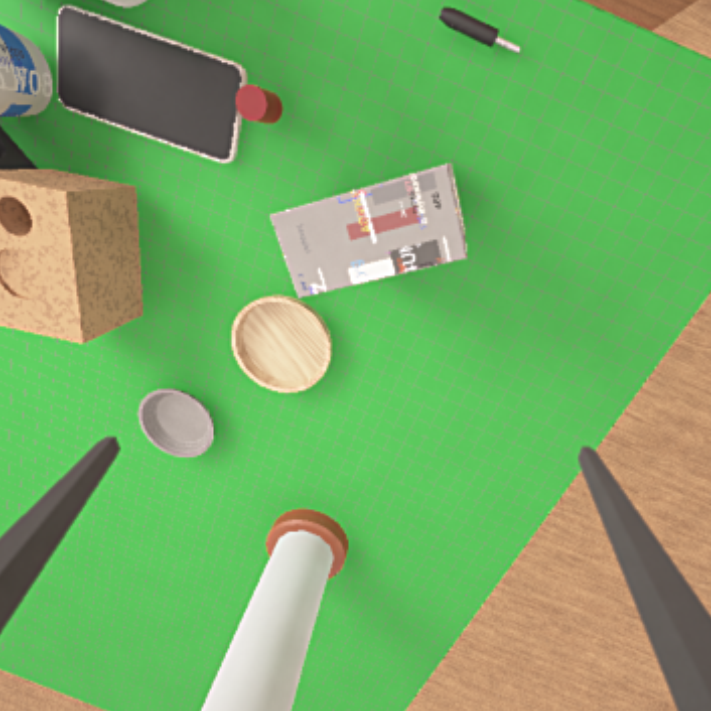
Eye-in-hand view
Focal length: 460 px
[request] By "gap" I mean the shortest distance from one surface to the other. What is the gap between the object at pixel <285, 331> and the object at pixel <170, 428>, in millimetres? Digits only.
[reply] 64
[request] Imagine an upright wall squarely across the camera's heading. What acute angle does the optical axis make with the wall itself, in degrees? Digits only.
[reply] 26
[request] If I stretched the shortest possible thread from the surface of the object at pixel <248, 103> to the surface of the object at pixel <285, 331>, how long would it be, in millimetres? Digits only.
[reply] 135
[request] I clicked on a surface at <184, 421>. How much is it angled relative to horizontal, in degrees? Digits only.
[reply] 0
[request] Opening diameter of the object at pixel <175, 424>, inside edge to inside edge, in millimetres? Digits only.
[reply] 73
